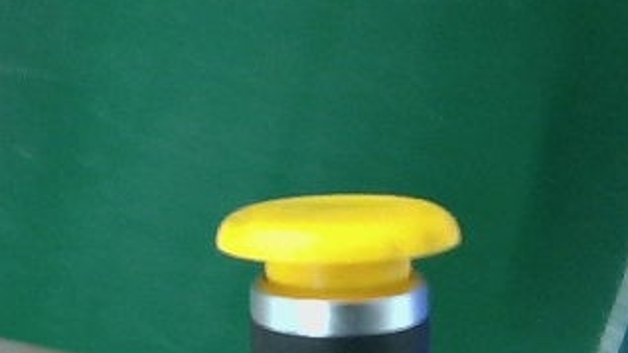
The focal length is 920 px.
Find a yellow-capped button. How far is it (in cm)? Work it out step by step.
Pixel: (322, 247)
Opposite edges: (218, 245), (455, 245)
Size in the image = 455 - 218 = 237 px
True size: about 3.9 cm
Distance from the camera = focal length * true size / size in the image = 920 * 3.9 / 237 = 15.1 cm
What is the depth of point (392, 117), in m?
0.26
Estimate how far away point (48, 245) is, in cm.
26.5
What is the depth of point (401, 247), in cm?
14.3
